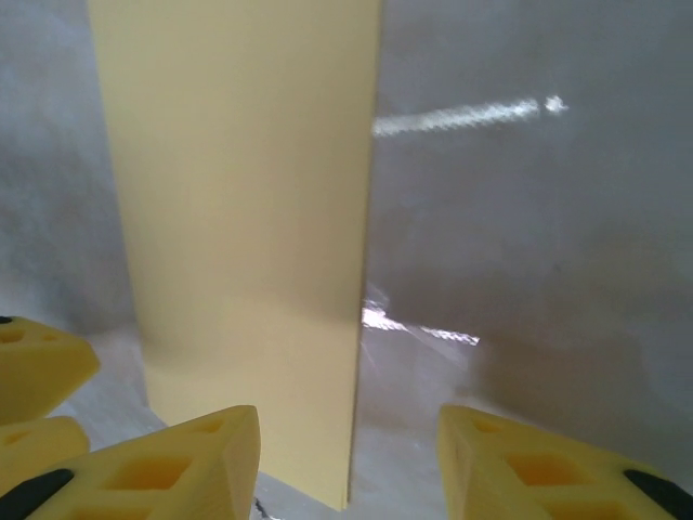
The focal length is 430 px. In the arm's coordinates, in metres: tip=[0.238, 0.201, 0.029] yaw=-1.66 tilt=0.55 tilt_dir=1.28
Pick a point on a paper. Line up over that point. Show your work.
Paper: at (244, 217)
Going straight down, the gripper lands at: (392, 375)
Error right in the image ≈ -0.046 m
Error up in the image ≈ 0.037 m
Image right, in the arm's axes = (cos(yaw), sin(yaw)) = (cos(-1.66), sin(-1.66)) = (-0.089, -0.996)
Image up, in the arm's axes = (-sin(yaw), cos(yaw)) = (0.996, -0.089)
Move = error right × image right + error up × image up = -0.046 × (-0.089, -0.996) + 0.037 × (0.996, -0.089) = (0.041, 0.043) m
New position = tip + move = (0.238, 0.201) + (0.041, 0.043) = (0.279, 0.244) m
Length of the move = √(0.041² + 0.043²) = 0.059 m
Lined up before the move (within 0.02 m)? 0.059 ≥ 0.02, so no
